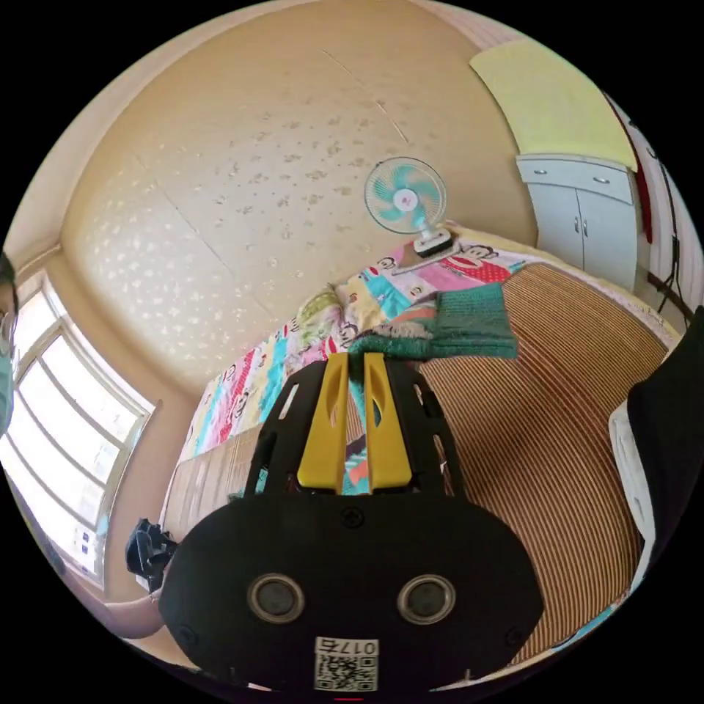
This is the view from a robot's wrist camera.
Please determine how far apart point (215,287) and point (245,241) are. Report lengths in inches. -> about 14.7 in
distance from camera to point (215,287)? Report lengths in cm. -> about 113.9 cm
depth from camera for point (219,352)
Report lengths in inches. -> about 56.8 in
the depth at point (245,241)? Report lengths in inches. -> about 39.8 in
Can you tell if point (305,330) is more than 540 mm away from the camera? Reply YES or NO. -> YES
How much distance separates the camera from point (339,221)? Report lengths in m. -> about 1.018 m
